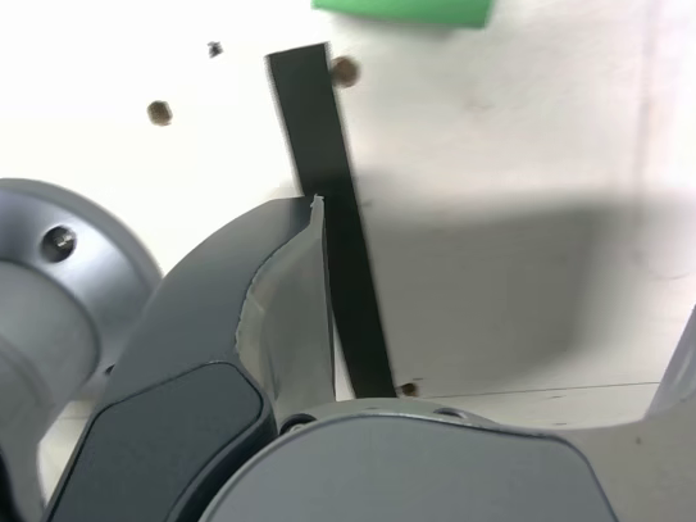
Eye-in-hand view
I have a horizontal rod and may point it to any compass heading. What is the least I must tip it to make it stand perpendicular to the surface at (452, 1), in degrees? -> about 89 deg
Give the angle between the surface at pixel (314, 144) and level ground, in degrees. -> about 0 deg
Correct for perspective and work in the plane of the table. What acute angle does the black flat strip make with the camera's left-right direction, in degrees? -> about 79 deg
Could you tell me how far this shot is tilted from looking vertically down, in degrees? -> about 31 deg
